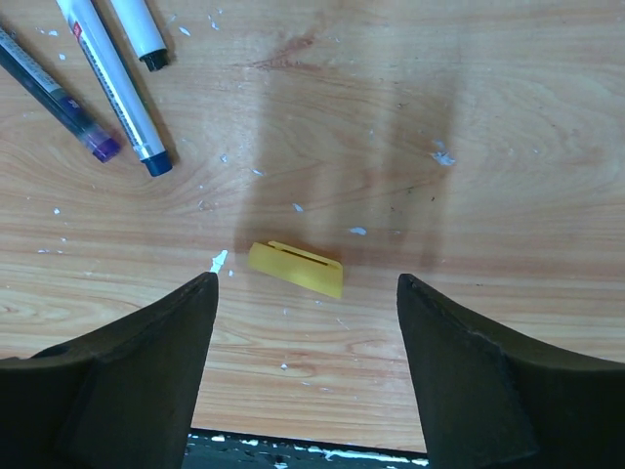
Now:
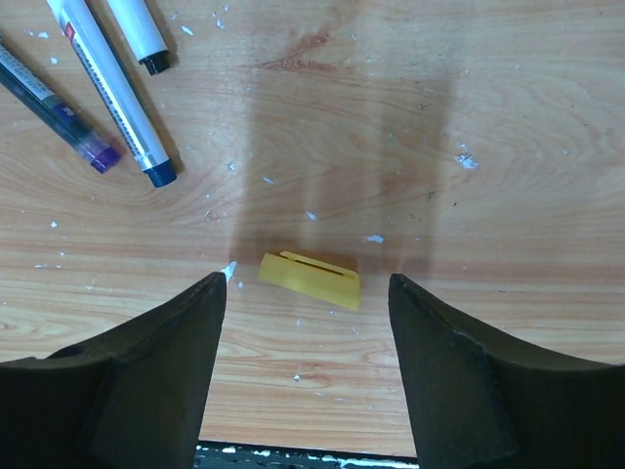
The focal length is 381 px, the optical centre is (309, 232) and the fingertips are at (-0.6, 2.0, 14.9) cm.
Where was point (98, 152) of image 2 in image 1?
[99, 142]
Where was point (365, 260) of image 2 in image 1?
[349, 251]
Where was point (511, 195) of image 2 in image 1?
[485, 192]
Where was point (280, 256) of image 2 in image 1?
[268, 245]
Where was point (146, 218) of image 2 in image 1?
[144, 206]
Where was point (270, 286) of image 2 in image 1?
[259, 275]
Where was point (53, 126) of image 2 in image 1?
[59, 117]
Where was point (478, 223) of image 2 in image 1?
[455, 217]
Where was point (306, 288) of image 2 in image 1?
[292, 277]
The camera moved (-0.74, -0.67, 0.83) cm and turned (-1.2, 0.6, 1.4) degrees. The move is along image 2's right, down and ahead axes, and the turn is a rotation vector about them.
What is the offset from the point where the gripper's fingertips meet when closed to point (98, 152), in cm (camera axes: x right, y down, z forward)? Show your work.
Match in image 1: (99, 142)
Lens distortion: small
Without the rotation = (99, 142) rotated by (1.2, -0.6, -1.4) degrees = (90, 138)
Disparity in y = 138 - 152 = -14 px
Pixels from centre = 138 - 232 = -94 px
Depth = (focal length * move down - pixels from centre * move ahead) / disparity = (381 * (-0.67) - (-94) * 0.83) / (-14) = (-255.27 - (-78.02)) / (-14) = -177.25 / (-14) = 12.7 cm
Right of the camera = (x - centre x) * depth / focal length = (98 - 309) * 12.7 / 381 = -7.0 cm
Down from the camera = (y - centre y) * depth / focal length = (152 - 232) * 12.7 / 381 = -2.7 cm
From the fingertips = (right, down, depth) - fingertips = (-7.0, -2.7, 12.7) - (-0.6, 2.0, 14.9) = (-6.4, -4.7, -2.2) cm
Between the fingers? no
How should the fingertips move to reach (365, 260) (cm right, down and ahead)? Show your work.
Match in image 1: (349, 251)
Lens distortion: small
Without the rotation = (349, 251) rotated by (1.2, -0.6, -1.4) degrees = (345, 242)
Disparity in x = 345 - 365 = -20 px
Pixels from centre = 345 - 309 = 36 px
Depth = (focal length * move right - pixels from centre * move ahead) / disparity = (381 * (-0.74) - 36 * 0.83) / (-20) = (-281.94 - 29.88) / (-20) = -311.82 / (-20) = 15.6 cm
Right of the camera = (x - centre x) * depth / focal length = (365 - 309) * 15.6 / 381 = 2.3 cm
Down from the camera = (y - centre y) * depth / focal length = (260 - 232) * 15.6 / 381 = 1.1 cm
From the fingertips = (right, down, depth) - fingertips = (2.3, 1.1, 15.6) - (-0.6, 2.0, 14.9) = (2.9, -0.9, 0.7) cm
Between the fingers? maybe
